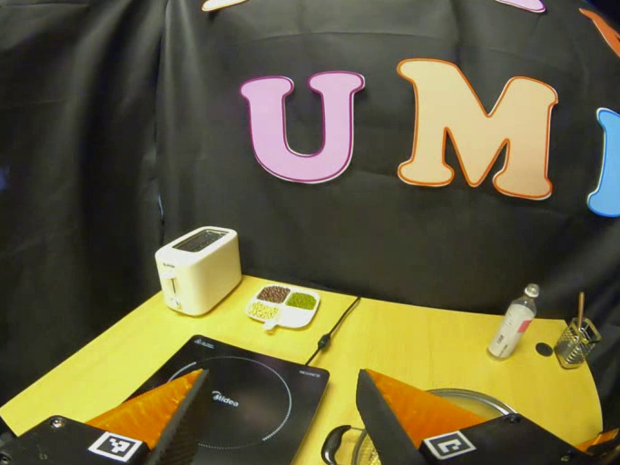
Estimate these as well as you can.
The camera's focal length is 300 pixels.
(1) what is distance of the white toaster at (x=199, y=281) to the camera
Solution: Roughly 57.1 centimeters.
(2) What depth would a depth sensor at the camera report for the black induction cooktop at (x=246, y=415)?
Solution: Roughly 31.1 centimeters.
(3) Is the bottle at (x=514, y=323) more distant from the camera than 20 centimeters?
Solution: Yes.
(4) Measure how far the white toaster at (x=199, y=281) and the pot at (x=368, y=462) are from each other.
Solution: Roughly 50.0 centimeters.
